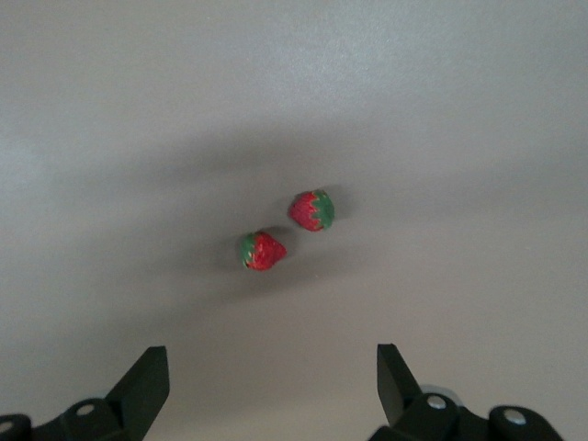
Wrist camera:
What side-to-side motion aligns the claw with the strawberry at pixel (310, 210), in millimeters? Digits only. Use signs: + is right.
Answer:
+24
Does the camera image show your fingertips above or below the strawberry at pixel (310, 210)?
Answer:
below
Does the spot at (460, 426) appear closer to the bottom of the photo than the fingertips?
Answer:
yes
